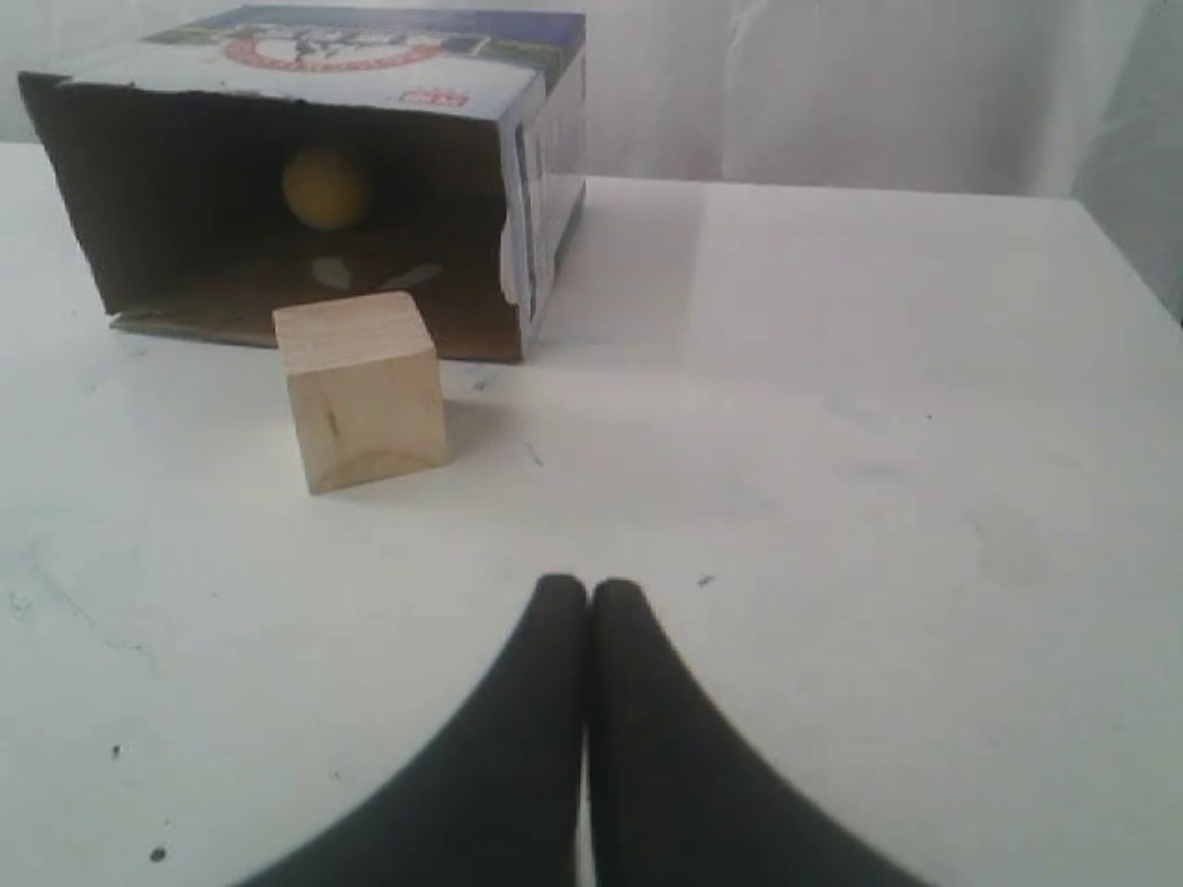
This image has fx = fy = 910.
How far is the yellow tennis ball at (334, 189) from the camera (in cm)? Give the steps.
True span ≈ 5.4 cm
Edges: (283, 189), (368, 189)
Apparent span = 368 - 283 = 85 px
Distance = focal length · true span / apparent span = 910 · 5.4 / 85 = 57.8 cm
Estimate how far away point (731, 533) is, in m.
0.37
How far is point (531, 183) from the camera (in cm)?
47.0
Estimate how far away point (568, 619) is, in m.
0.10
